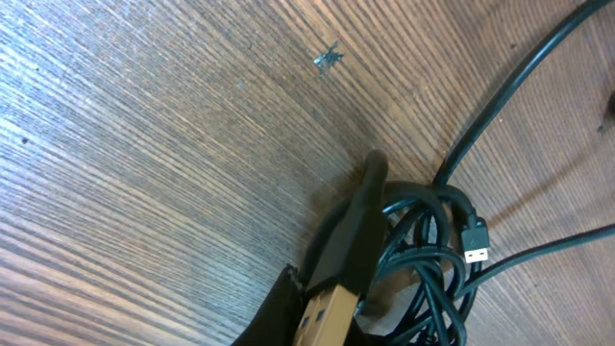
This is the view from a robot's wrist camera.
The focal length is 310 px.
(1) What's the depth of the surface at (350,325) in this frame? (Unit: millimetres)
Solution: Estimated at 63 millimetres.
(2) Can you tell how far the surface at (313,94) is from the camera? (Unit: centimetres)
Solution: Looks like 12.3 centimetres.
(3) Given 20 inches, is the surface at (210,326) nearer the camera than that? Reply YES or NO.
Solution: YES
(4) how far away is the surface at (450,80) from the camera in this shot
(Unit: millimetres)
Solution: The camera is 137 millimetres from the surface at (450,80).
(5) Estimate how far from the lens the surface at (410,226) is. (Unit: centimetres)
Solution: 15.1 centimetres.
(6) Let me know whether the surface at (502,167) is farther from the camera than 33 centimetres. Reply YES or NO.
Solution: NO
